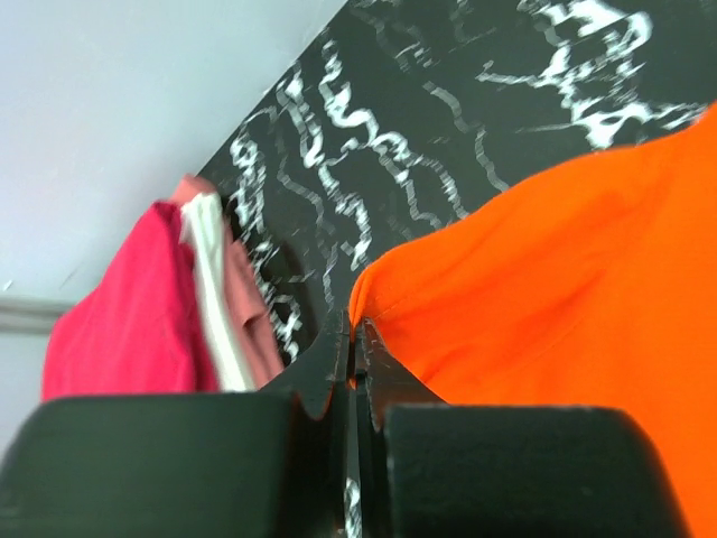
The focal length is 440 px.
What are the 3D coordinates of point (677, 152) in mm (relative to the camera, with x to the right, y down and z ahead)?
(149, -57, 203)

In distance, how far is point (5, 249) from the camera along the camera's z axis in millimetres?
421

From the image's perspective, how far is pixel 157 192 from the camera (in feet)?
1.458

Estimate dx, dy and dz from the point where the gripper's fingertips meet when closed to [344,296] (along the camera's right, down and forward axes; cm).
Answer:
(-0.9, -0.3, 15.9)

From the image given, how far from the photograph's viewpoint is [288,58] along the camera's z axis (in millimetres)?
388

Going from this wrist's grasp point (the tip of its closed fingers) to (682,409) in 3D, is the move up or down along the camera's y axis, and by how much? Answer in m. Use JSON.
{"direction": "down", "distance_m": 0.040}

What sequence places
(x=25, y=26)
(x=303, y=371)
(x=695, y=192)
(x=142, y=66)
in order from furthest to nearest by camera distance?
(x=142, y=66), (x=25, y=26), (x=695, y=192), (x=303, y=371)

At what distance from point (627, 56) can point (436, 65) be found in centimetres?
11.7

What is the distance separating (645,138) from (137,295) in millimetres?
341

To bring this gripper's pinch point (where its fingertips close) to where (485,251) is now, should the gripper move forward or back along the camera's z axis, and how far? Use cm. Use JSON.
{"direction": "forward", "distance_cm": 7.0}

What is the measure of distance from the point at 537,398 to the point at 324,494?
18.2cm

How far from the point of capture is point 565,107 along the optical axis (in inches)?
9.56

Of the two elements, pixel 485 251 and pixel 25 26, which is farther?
pixel 25 26

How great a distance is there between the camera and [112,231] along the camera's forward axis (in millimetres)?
460

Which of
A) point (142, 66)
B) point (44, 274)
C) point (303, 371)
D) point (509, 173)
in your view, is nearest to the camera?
point (303, 371)

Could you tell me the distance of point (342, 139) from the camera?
0.338m

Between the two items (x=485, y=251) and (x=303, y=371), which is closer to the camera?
(x=303, y=371)

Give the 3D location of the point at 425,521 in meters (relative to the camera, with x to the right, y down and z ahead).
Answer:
(0.004, 0.017, 0.030)

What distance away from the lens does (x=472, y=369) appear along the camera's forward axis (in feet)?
0.741

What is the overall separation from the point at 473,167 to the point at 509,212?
0.061 meters

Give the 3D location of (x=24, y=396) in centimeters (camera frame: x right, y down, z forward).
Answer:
(-34.8, 12.7, 44.7)

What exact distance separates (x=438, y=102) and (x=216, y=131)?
0.228 meters

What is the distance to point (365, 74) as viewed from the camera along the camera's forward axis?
337 millimetres

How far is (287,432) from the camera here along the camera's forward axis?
38 millimetres

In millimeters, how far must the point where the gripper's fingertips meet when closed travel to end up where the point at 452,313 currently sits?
87

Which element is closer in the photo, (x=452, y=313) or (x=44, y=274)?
(x=452, y=313)

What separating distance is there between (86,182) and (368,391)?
0.420 m
